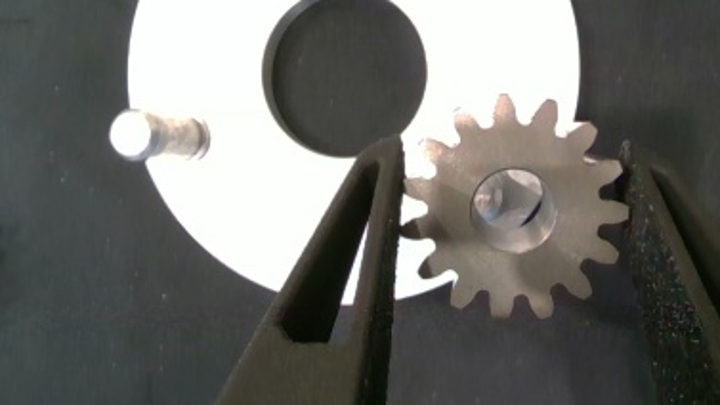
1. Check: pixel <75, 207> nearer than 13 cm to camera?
no
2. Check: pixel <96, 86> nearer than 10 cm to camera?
no
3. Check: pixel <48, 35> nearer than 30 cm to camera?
yes
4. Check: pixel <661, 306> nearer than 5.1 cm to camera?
no
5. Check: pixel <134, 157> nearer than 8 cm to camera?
no
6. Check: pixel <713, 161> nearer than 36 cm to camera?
yes
